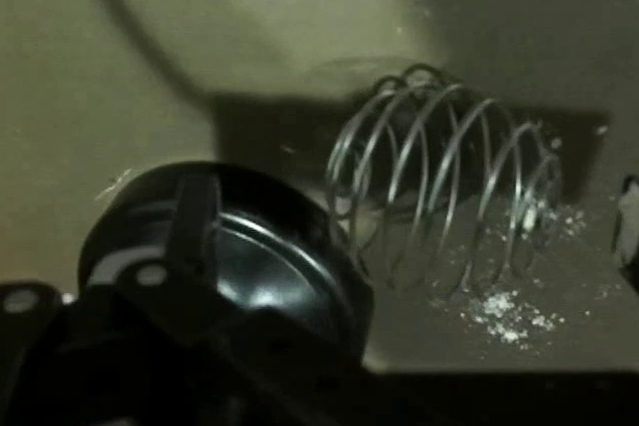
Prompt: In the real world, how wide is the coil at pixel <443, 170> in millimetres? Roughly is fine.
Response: 67 millimeters

